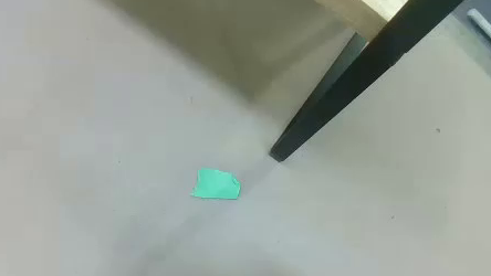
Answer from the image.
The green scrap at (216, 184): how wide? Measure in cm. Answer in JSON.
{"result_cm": 2.0}
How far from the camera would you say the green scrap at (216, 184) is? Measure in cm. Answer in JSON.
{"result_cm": 26.0}
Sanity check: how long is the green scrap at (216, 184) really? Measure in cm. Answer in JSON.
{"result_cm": 2.9}
